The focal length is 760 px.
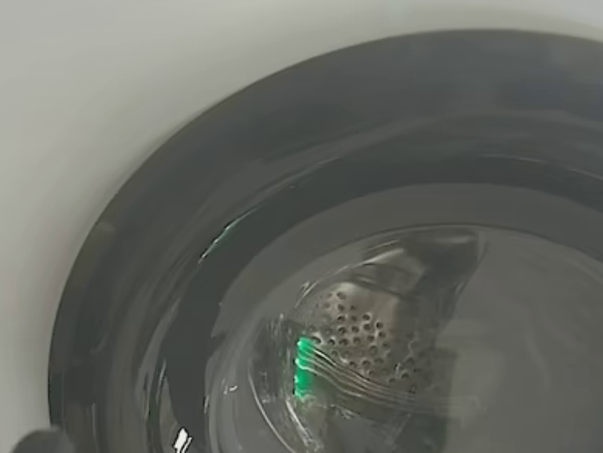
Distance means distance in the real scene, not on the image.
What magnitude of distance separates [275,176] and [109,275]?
0.350 feet

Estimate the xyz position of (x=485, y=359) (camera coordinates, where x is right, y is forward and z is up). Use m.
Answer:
(0.113, 0.479, -0.083)

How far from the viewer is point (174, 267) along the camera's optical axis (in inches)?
15.63

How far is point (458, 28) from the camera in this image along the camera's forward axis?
1.119 feet

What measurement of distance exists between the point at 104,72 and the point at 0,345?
7.96 inches

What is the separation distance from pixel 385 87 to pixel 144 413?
9.17 inches

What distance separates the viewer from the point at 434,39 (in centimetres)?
33.9

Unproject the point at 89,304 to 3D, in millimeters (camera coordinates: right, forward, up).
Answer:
(-118, 410, -43)

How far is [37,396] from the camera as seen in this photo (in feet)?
1.605

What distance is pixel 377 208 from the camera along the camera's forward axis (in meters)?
0.399

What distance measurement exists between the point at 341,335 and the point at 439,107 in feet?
0.616

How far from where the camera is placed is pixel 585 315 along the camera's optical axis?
17.48 inches

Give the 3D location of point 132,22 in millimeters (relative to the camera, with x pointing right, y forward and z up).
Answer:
(-84, 378, 100)

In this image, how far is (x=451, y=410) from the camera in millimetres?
498

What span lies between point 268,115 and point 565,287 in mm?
199

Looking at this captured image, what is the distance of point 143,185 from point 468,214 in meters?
0.167

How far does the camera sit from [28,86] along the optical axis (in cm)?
39.9

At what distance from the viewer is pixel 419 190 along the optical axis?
0.390m
